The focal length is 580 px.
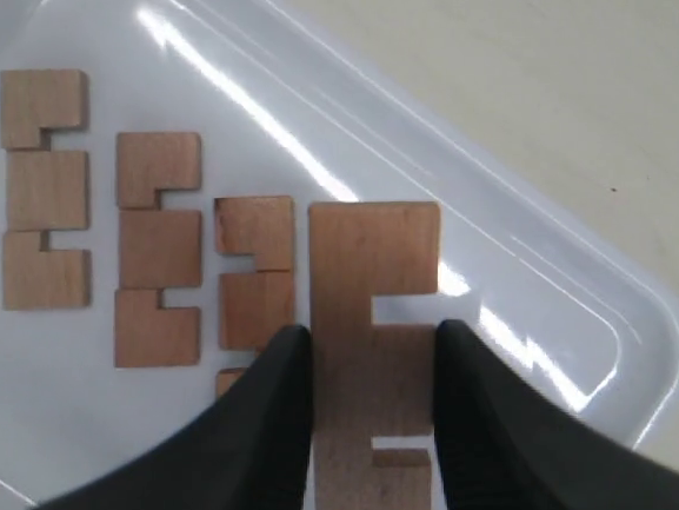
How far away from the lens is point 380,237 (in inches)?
4.46

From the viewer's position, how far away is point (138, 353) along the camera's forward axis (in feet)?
0.631

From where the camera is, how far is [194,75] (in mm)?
191

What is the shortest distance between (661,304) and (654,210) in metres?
0.032

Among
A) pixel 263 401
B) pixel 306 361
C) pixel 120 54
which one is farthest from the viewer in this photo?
pixel 120 54

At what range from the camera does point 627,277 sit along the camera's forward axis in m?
0.194

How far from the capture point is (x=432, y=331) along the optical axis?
11.8cm

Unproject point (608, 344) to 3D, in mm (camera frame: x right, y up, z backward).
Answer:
(92, -31, -200)

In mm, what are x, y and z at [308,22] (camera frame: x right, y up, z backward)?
(-10, 76, -188)

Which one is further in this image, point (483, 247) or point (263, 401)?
point (483, 247)

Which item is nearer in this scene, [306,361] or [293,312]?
[306,361]

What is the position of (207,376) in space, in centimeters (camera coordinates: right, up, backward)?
(-4.4, -4.0, -19.6)

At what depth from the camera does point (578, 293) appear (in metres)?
0.198

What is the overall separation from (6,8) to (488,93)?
16.0cm

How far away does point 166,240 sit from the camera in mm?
192

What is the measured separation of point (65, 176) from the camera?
0.625ft

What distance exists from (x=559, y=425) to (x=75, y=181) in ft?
0.551

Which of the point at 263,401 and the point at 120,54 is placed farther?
the point at 120,54

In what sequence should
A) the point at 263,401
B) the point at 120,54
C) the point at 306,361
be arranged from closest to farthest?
the point at 263,401 < the point at 306,361 < the point at 120,54

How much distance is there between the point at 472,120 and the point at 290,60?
65 millimetres

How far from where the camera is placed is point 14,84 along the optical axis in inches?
7.39

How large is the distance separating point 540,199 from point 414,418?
10.3cm

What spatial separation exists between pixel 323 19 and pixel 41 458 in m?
0.171
